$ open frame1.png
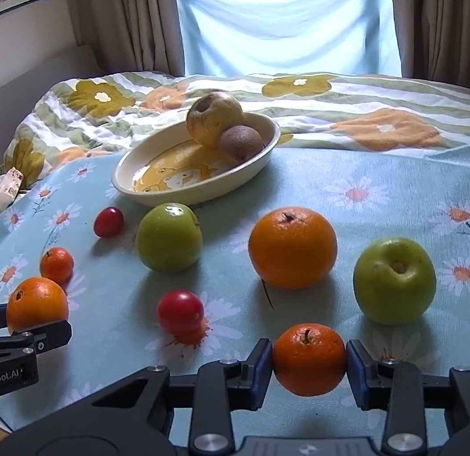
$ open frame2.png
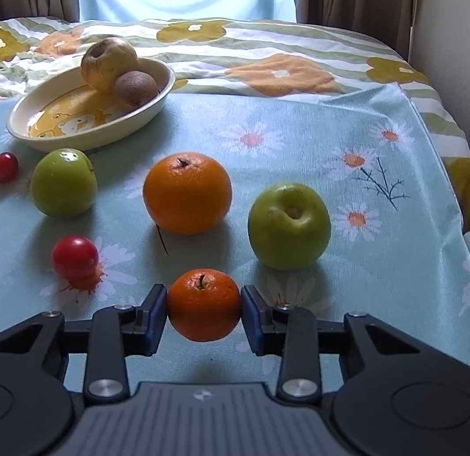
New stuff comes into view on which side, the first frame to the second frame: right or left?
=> right
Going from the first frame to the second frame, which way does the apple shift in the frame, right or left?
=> left
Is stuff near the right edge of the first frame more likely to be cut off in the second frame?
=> no
